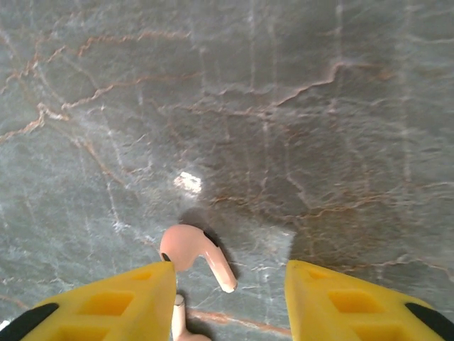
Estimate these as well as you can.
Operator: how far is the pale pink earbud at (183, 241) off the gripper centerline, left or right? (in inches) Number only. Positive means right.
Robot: -0.7
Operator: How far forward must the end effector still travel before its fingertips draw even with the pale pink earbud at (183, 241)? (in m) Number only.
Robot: 0.009
